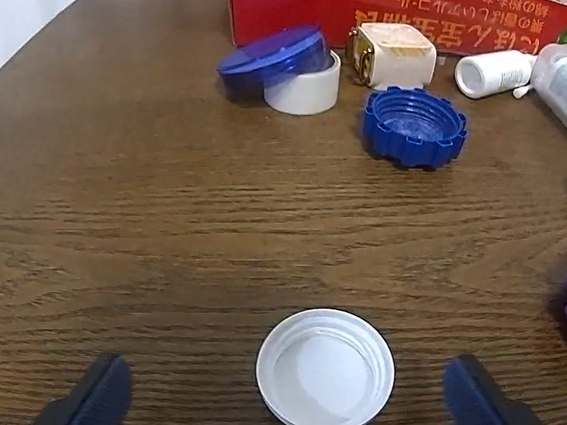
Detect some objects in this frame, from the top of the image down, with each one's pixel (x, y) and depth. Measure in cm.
- blue round lid: [270, 60]; 20.6 cm
- small white bottle: [479, 76]; 23.6 cm
- white tape roll: [316, 92]; 22.0 cm
- blue scalloped cap: [409, 127]; 20.4 cm

